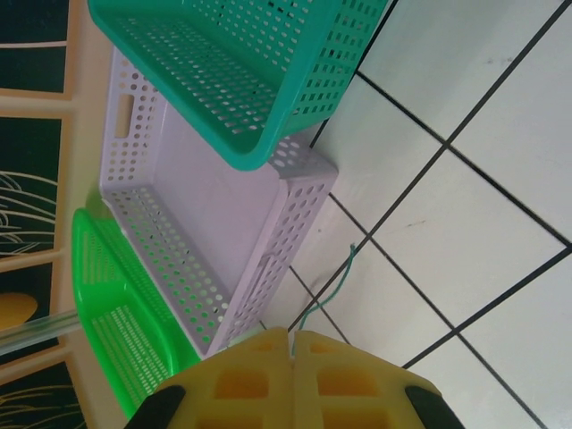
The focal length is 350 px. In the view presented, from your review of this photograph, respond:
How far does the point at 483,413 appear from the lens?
26.4cm

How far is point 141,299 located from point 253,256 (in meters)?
0.233

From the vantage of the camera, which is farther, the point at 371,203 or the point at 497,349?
the point at 371,203

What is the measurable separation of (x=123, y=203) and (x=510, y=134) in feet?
1.629

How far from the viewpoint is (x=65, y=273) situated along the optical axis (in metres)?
0.779

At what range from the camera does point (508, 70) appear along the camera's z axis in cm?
21.9

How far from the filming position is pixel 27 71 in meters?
0.455

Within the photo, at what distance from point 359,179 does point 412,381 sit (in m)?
0.255

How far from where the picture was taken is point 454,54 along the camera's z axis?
0.239 m

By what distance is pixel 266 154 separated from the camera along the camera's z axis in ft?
0.773

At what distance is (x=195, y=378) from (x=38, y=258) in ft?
2.613

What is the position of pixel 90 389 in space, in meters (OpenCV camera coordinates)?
(-0.457, 0.401, 0.819)

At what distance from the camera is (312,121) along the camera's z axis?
0.282 metres

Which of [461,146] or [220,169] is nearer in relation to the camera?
[461,146]

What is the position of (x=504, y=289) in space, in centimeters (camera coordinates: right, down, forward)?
(15.0, 4.9, 24.1)

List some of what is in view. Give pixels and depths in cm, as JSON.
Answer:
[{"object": "lilac basket", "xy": [206, 197], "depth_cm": 47.9}]

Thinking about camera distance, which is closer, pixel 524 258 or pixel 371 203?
pixel 524 258

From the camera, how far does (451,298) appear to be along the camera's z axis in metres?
0.268
